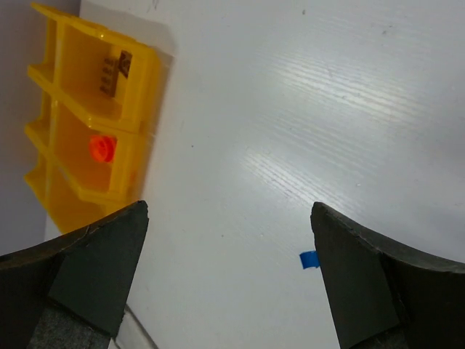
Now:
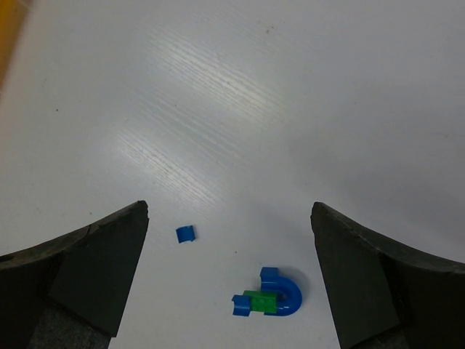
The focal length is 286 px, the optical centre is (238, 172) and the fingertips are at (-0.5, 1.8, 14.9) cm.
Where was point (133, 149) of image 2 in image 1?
[254, 175]
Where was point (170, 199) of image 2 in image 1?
[291, 224]
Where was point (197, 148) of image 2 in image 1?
[316, 170]
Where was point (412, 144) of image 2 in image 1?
out of view
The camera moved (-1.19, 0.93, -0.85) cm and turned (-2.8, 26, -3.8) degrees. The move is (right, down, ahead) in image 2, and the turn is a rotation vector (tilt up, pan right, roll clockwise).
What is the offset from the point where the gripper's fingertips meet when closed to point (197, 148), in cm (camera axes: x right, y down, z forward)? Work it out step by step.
Same point in image 1: (316, 170)
Lens distortion: small
Without the rotation = (316, 170) rotated by (2.8, -26, 3.8) degrees = (184, 157)
Parallax in x = 184 − 197 = -13 px
Pixels from centre = 184 − 238 = -54 px
Depth = (focal length × move right − pixels from centre × move ahead) ÷ parallax = (286 × (-1.19) − (-54) × (-0.85)) ÷ (-13) = (-340.34 − 45.9) ÷ (-13) = -386.24 ÷ (-13) = 29.7 cm
Right of the camera = (x − centre x) × depth ÷ focal length = (197 − 238) × 29.7 ÷ 286 = -4.3 cm
Down from the camera = (y − centre y) × depth ÷ focal length = (148 − 172) × 29.7 ÷ 286 = -2.5 cm
Offset = (right, down, depth) − fingertips = (-4.3, -2.5, 29.7) − (-0.5, 1.8, 14.9) = (-3.8, -4.3, 14.8) cm
Between the fingers? no
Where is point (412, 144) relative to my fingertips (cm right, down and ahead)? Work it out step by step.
Same point in image 1: out of view, so can't triangulate
Estimated depth ≈ 24.8 cm
Right of the camera ≈ 15.3 cm
Down from the camera ≈ -2.5 cm
Offset = (right, down, depth) − fingertips = (15.3, -2.5, 24.8) − (-0.5, 1.8, 14.9) = (15.8, -4.3, 9.9) cm
Between the fingers? no
